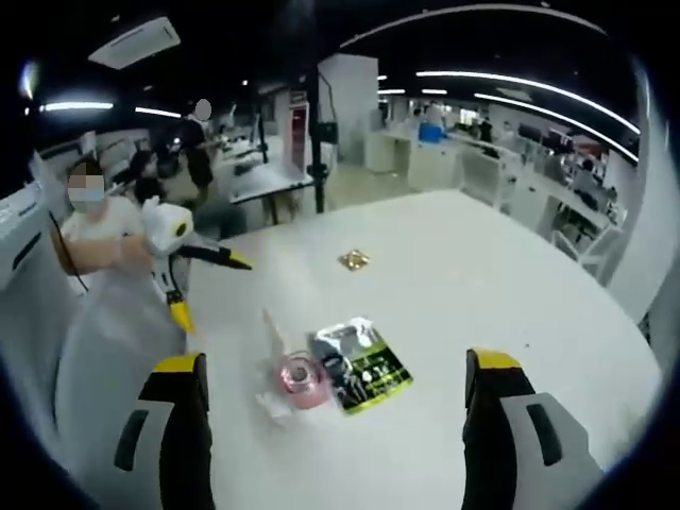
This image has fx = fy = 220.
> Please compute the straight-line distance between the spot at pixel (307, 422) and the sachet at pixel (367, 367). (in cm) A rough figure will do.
13
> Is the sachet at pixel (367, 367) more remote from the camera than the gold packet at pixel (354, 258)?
No
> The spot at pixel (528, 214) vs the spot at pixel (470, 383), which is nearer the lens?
spot at pixel (470, 383)
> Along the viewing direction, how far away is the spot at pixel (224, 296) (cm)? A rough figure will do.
46
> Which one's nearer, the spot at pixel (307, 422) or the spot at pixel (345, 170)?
spot at pixel (307, 422)
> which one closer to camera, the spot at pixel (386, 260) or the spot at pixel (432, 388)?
spot at pixel (432, 388)
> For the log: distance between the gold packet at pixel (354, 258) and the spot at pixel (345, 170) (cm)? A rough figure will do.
349
